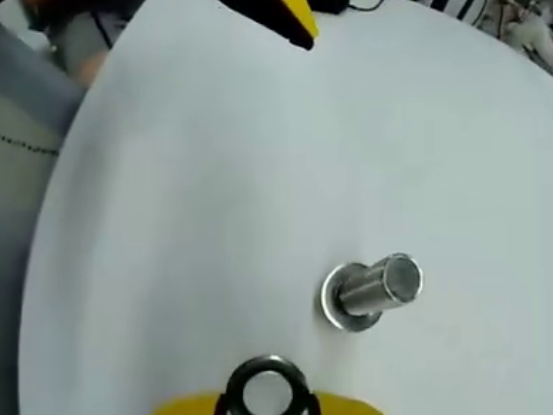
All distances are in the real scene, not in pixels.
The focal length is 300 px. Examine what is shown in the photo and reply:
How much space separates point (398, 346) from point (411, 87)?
21.0 cm

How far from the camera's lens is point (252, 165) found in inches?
7.34

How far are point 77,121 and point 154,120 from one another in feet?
0.233

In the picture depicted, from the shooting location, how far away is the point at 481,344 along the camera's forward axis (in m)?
0.151

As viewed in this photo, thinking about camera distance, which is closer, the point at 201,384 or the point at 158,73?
the point at 201,384

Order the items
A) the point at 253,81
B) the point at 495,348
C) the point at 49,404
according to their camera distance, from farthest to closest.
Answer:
the point at 253,81
the point at 495,348
the point at 49,404

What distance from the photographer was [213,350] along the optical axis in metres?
0.141

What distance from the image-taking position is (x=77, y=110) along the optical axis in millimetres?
207

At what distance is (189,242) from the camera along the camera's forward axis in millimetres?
164

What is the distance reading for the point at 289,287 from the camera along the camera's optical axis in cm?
15.8

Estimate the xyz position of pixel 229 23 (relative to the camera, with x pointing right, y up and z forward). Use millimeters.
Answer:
(-41, 183, 254)

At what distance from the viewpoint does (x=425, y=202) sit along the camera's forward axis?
187 mm

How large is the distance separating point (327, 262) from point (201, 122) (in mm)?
124

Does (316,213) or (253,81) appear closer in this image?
(316,213)

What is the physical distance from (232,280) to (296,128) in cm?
10.9

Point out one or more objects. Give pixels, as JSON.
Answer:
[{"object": "dark steel ring washer", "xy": [267, 364]}]

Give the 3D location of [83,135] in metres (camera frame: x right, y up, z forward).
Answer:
(-0.144, 0.062, 0.192)

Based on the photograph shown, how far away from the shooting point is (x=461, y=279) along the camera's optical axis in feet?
0.550
